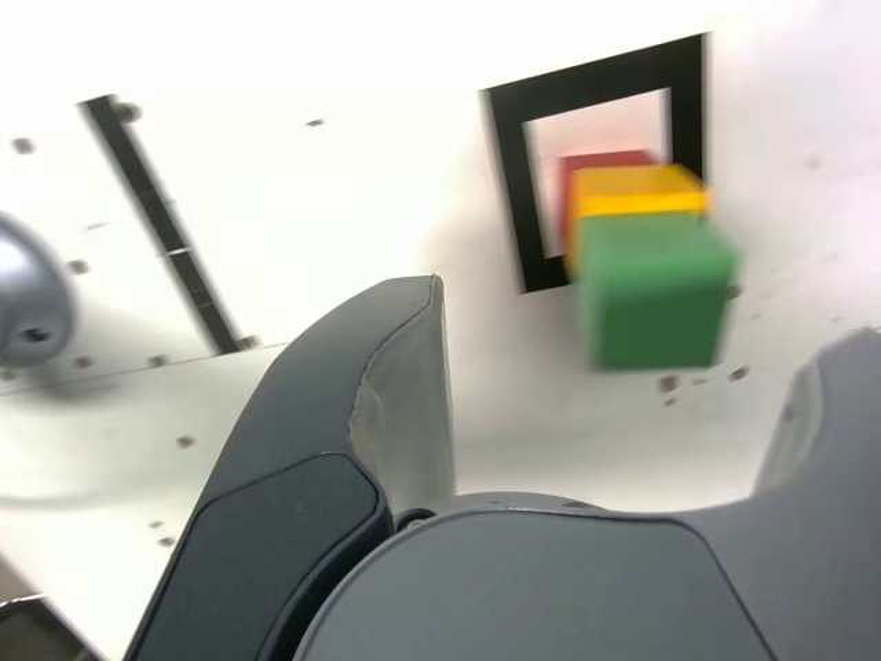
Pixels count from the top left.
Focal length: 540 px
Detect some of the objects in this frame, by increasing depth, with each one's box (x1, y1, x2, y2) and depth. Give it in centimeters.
- yellow cube: [566, 164, 708, 273], 20.0 cm
- black plastic part: [483, 34, 708, 293], 23.4 cm
- black plastic part: [81, 96, 240, 354], 26.8 cm
- silver metal cylinder: [0, 213, 74, 368], 30.8 cm

